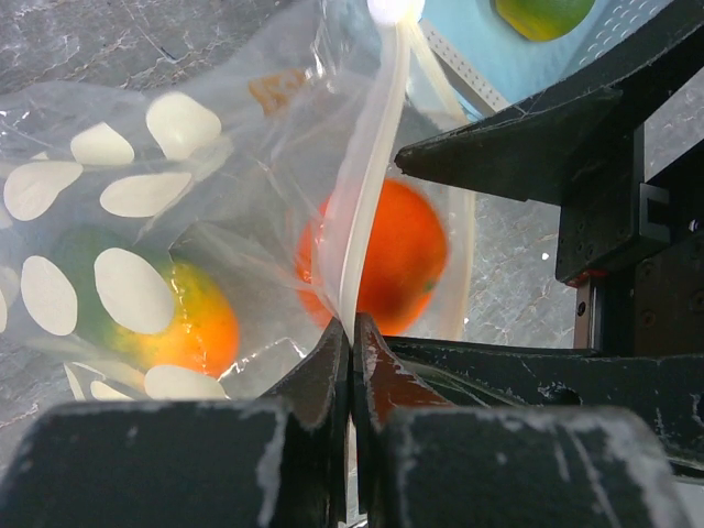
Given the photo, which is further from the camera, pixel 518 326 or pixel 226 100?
pixel 518 326

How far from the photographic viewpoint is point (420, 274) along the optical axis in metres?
0.178

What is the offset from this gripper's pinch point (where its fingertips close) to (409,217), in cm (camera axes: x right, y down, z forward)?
(2.3, -3.8, 2.8)

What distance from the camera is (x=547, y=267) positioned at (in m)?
0.392

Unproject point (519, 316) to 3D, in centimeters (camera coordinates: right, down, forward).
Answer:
(14.5, 4.8, 38.5)

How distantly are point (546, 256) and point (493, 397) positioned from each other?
30.9cm

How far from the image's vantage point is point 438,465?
3.1 cm

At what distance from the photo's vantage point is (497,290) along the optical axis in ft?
1.235

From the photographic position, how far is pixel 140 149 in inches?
11.17

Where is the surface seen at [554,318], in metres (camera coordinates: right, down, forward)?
(0.183, 0.051, 0.398)

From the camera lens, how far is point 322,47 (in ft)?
0.999

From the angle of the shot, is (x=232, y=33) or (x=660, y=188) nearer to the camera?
(x=660, y=188)

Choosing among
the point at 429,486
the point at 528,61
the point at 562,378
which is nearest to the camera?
the point at 429,486

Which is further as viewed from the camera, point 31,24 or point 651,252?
point 31,24

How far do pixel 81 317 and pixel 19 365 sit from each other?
0.051 metres

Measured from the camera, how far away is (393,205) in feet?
0.574

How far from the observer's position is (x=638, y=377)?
0.307 feet

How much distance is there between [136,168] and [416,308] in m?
0.216

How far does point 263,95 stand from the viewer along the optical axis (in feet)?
0.992

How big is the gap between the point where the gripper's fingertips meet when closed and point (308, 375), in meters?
0.059

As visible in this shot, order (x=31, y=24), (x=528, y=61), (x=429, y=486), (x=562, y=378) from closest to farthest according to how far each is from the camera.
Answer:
(x=429, y=486) < (x=562, y=378) < (x=31, y=24) < (x=528, y=61)

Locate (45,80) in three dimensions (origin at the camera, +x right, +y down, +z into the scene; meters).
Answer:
(-0.195, -0.114, 0.265)

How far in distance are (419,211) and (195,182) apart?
0.590ft

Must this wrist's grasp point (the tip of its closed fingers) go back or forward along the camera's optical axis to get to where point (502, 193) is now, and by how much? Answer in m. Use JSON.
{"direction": "forward", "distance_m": 0.041}

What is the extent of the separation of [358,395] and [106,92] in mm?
288

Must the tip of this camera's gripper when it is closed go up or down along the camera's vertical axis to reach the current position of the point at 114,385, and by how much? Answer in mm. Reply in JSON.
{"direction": "down", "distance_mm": 62}

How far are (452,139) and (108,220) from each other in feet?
0.751
